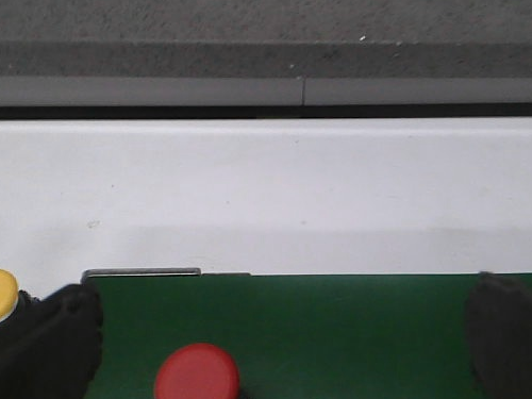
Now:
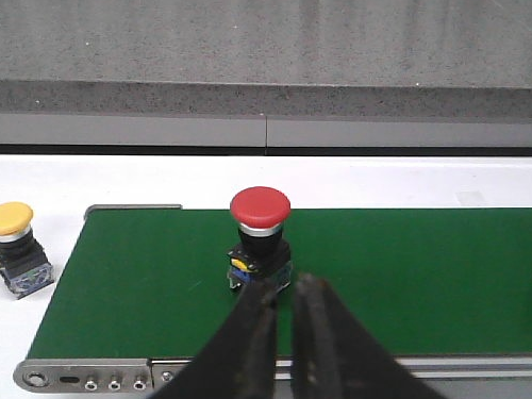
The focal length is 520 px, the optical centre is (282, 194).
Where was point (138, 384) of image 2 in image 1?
out of view
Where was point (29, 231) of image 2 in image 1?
[19, 300]
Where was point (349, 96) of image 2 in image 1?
[418, 55]
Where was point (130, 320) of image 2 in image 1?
out of view
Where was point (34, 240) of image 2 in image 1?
[28, 302]
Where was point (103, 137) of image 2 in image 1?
[100, 100]
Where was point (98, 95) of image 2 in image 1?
[85, 58]
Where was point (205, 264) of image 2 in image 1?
hidden
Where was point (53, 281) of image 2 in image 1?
hidden
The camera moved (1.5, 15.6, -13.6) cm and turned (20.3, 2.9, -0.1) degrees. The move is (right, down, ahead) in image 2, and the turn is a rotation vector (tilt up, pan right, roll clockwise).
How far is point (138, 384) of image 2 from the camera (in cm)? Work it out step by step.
In image 1: out of view, so can't triangulate
Depth ≈ 31.9 cm
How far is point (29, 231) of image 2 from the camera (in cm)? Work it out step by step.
In image 1: (19, 300)
Lens distortion: small
Corrected for the turn = (19, 300) rotated by (-20.3, -2.9, 0.1) degrees = (-60, 523)
Shift in y = 523 − 231 = 292 px
Pixels from centre = 523 − 194 = 329 px
Depth = (focal length × move down − pixels from centre × move ahead) / shift = (520 × 15.6 − 329 × (-13.6)) / 292 = (8112 − (-4474.4)) / 292 = 12586.4 / 292 = 43.1 cm
